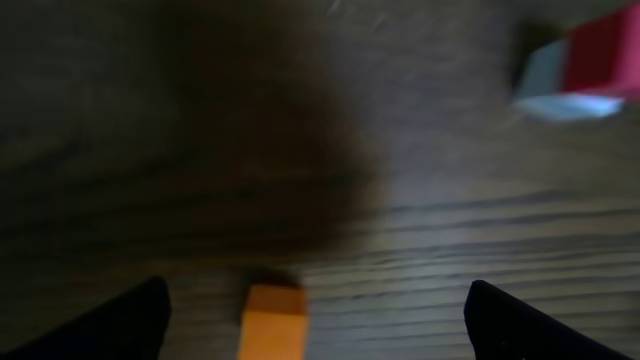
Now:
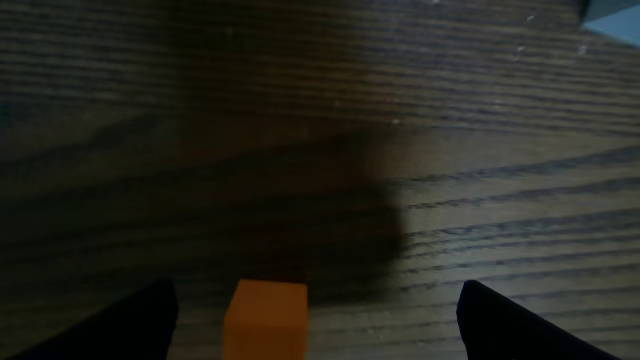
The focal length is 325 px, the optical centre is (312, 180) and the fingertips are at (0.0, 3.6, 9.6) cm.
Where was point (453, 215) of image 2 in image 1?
[416, 238]
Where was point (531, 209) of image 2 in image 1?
[475, 234]
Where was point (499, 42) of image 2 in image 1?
[453, 112]
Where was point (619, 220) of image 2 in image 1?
[544, 245]
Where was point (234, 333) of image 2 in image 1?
[252, 320]
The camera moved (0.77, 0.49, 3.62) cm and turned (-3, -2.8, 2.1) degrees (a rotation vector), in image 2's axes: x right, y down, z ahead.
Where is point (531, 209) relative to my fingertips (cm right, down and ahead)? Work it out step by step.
Match in image 1: (475, 234)
Lens distortion: small
Without the rotation = (475, 234) rotated by (3, 2.8, -2.1) degrees = (496, 211)
Shift in x = 496 − 531 = -35 px
Pixels from centre = 496 − 312 = 184 px
Depth = (focal length × move right − pixels from centre × move ahead) / shift = (325 × 0.77 − 184 × 3.62) / (-35) = (250.25 − 666.08) / (-35) = -415.83 / (-35) = 11.9 cm
Right of the camera = (x − centre x) × depth / focal length = (531 − 312) × 11.9 / 325 = 8.0 cm
Down from the camera = (y − centre y) × depth / focal length = (209 − 180) × 11.9 / 325 = 1.1 cm
Offset = (right, down, depth) − fingertips = (8.0, 1.1, 11.9) − (0.0, 3.6, 9.6) = (8.0, -2.5, 2.3) cm
Between the fingers? no
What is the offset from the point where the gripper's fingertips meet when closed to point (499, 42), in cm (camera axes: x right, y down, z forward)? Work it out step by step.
Match in image 1: (453, 112)
Lens distortion: small
Without the rotation = (453, 112) rotated by (3, 2.8, -2.1) degrees = (471, 87)
Shift in y = 87 − 42 = 45 px
Pixels from centre = 87 − 180 = -93 px
Depth = (focal length × move down − pixels from centre × move ahead) / shift = (325 × 0.49 − (-93) × 3.62) / 45 = (159.25 − (-336.66)) / 45 = 495.91 / 45 = 11.0 cm
Right of the camera = (x − centre x) × depth / focal length = (499 − 312) × 11.0 / 325 = 6.3 cm
Down from the camera = (y − centre y) × depth / focal length = (42 − 180) × 11.0 / 325 = -4.7 cm
Offset = (right, down, depth) − fingertips = (6.3, -4.7, 11.0) − (0.0, 3.6, 9.6) = (6.3, -8.3, 1.4) cm
Between the fingers? no
